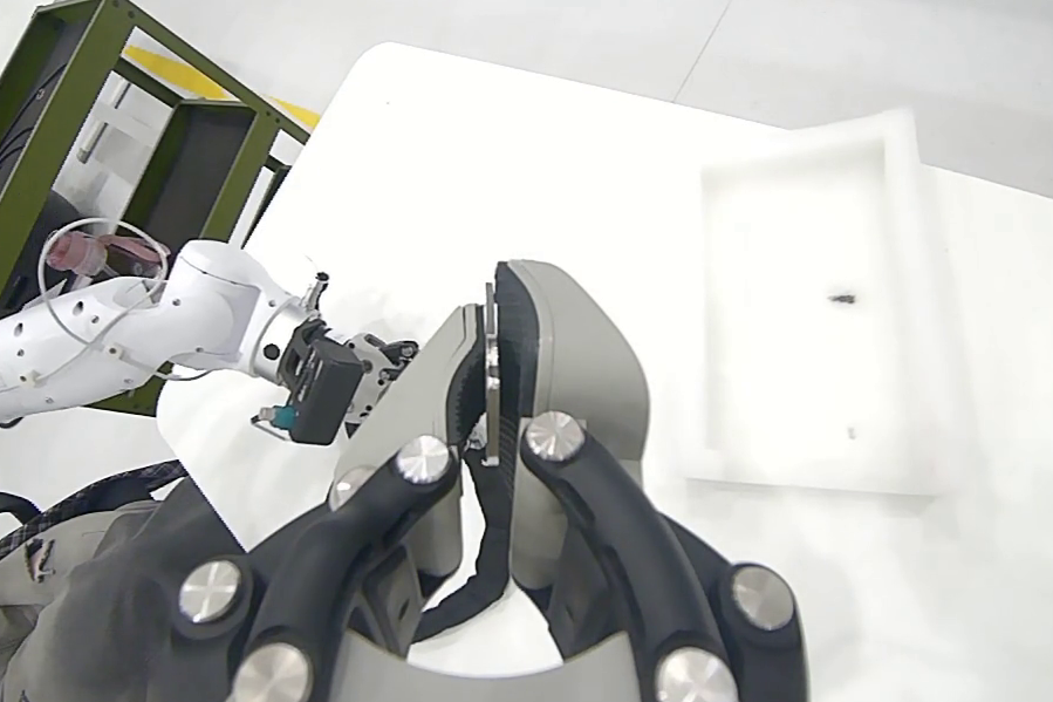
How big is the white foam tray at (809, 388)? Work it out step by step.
Real size: about 25.2 cm
Edges: (822, 488), (844, 123)
Size in the image = sqrt((844 - 822)^2 + (488 - 123)^2) = 366 px
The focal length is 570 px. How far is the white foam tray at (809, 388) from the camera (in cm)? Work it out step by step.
Distance = focal length * real size / size in the image = 570 * 25.2 / 366 = 39.2 cm
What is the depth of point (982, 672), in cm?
29.9
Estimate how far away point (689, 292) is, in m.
0.432
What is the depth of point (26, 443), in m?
1.992
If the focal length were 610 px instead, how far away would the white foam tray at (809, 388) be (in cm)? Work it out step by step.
Distance = focal length * real size / size in the image = 610 * 25.2 / 366 = 42.0 cm
